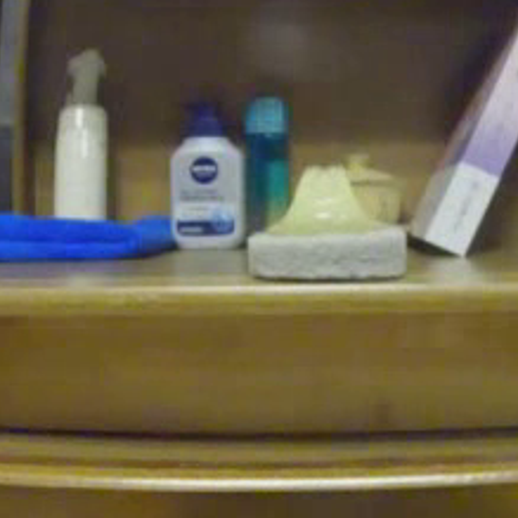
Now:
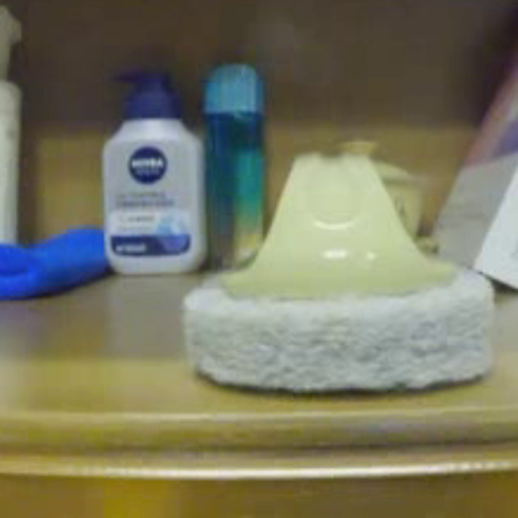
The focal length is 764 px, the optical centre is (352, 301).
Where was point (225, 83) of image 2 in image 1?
[260, 111]
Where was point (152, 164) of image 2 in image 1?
[207, 169]
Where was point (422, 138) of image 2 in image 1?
[405, 150]
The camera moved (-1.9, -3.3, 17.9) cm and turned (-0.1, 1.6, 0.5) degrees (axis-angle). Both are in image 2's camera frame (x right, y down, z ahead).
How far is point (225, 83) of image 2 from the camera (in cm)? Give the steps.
Match in image 1: (260, 111)
Lens distortion: too large to triangulate
Estimated depth: about 43.7 cm
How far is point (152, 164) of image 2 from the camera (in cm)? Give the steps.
Match in image 1: (207, 169)
Lens distortion: too large to triangulate
Estimated depth: about 43.7 cm
